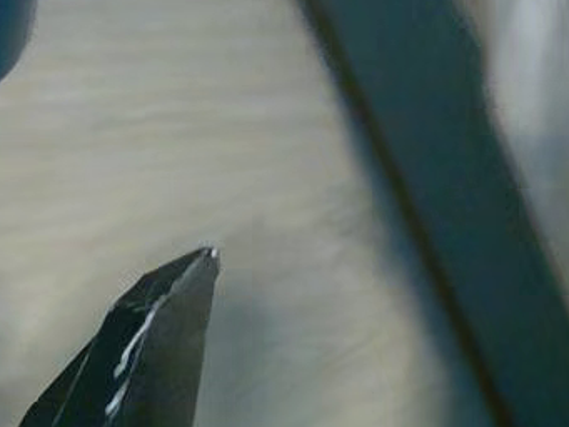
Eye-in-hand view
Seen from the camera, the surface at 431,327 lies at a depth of 716mm.
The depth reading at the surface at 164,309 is 91mm.
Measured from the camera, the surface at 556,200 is 466mm away.
